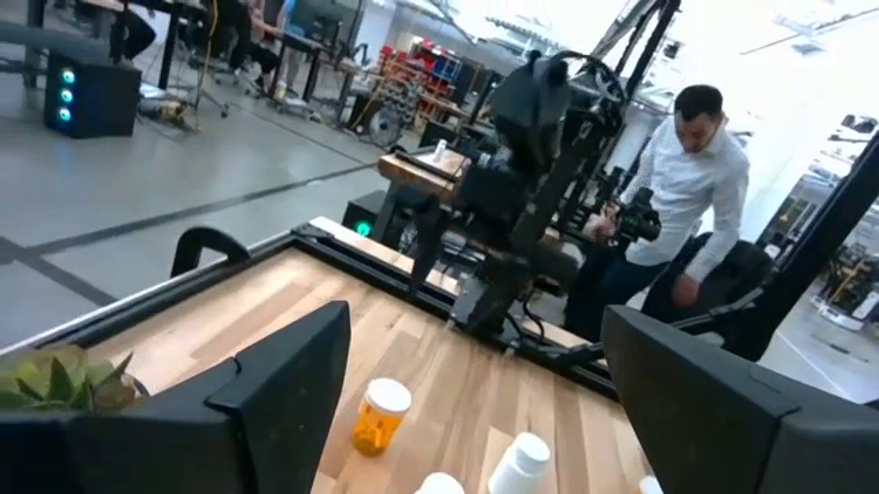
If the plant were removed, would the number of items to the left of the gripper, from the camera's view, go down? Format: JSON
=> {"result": "yes"}
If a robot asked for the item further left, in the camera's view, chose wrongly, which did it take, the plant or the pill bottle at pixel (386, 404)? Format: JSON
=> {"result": "the pill bottle"}
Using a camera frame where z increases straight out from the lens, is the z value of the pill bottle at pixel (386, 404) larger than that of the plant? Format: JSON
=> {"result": "yes"}
